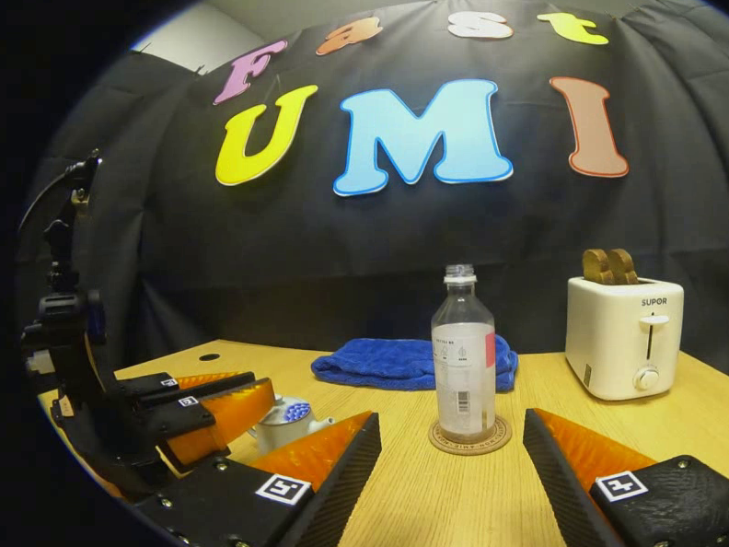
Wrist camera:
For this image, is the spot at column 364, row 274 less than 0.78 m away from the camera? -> yes
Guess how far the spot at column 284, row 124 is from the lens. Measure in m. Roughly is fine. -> 0.63 m
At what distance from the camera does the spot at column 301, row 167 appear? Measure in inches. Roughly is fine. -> 24 in
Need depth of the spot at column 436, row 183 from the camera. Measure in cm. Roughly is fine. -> 51 cm
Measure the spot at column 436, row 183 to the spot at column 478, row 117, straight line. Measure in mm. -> 191 mm
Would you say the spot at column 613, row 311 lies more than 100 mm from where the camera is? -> yes
